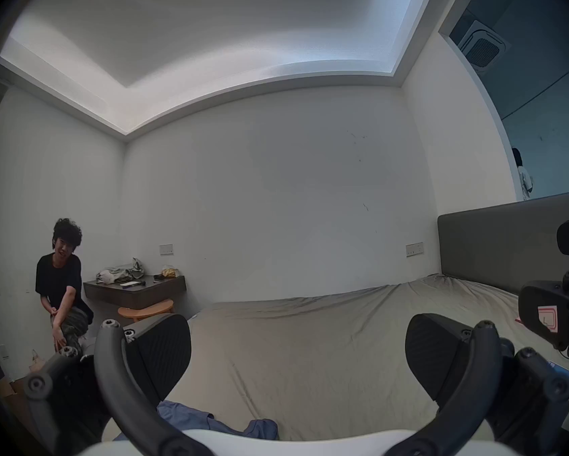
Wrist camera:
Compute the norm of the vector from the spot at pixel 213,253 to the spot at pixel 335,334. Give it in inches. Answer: 45.2
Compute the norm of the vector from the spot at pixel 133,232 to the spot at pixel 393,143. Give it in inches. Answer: 107.4
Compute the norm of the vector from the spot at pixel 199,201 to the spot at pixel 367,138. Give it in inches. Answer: 60.9
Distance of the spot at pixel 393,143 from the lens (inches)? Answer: 54.1
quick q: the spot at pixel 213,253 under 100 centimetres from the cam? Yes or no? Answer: no
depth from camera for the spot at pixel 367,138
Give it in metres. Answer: 1.406
